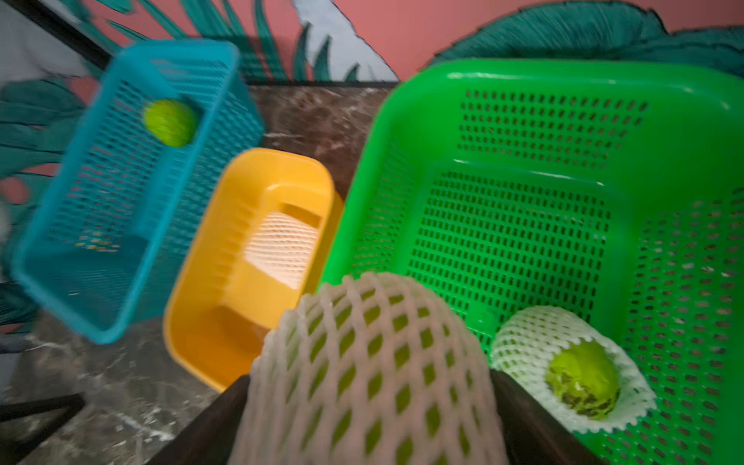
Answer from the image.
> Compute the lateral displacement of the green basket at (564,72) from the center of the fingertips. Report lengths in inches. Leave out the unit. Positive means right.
+6
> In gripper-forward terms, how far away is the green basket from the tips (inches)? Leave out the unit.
6
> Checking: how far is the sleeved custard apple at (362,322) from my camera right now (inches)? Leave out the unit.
3
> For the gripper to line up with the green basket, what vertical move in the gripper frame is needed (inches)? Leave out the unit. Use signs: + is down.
-4
